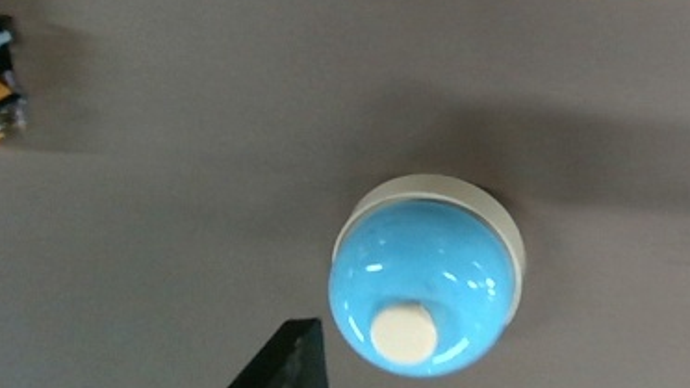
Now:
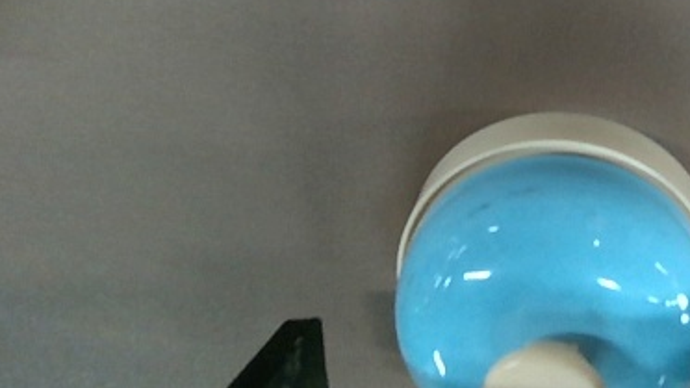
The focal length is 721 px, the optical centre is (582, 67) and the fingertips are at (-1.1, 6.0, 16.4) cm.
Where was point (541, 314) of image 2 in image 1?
[406, 289]
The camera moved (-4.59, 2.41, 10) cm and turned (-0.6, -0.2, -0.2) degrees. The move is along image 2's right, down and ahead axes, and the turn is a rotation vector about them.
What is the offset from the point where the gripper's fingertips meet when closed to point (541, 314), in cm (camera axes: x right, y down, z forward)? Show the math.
Match in image 1: (406, 289)
Lens distortion: small
Without the rotation = (406, 289) rotated by (0.6, 0.2, 0.2) degrees = (408, 280)
Parallax in x = 408 - 541 = -133 px
Pixels from centre = 408 - 582 = -174 px
Depth = (focal length * move right - pixels from centre * move ahead) / parallax = (721 * (-4.59) - (-174) * 10) / (-133) = (-3309.39 - (-1740)) / (-133) = -1569.39 / (-133) = 11.8 cm
Right of the camera = (x - centre x) * depth / focal length = (541 - 582) * 11.8 / 721 = -0.7 cm
Down from the camera = (y - centre y) * depth / focal length = (314 - 67) * 11.8 / 721 = 4.0 cm
Offset = (right, down, depth) - fingertips = (-0.7, 4.0, 11.8) - (-1.1, 6.0, 16.4) = (0.4, -2.0, -4.6) cm
Is that point where the fingertips would close? no
